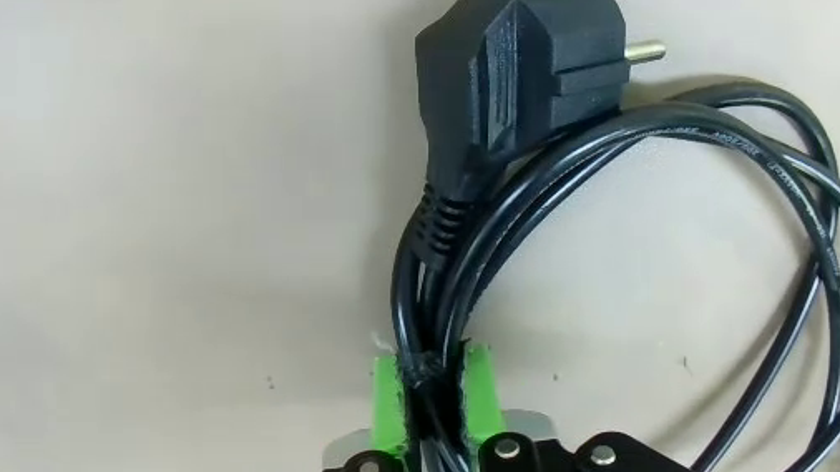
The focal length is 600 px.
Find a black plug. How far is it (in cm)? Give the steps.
Position in the image: (528, 60)
Opposite edges: (431, 25), (537, 146)
Apparent size = √((537 - 431)² + (146 - 25)²) = 161 px
Real size ≈ 3.4 cm
Distance = focal length · real size / apparent size = 600 · 3.4 / 161 = 12.7 cm
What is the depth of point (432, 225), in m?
0.137
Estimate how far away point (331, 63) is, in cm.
13.6
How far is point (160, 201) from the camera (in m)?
0.141
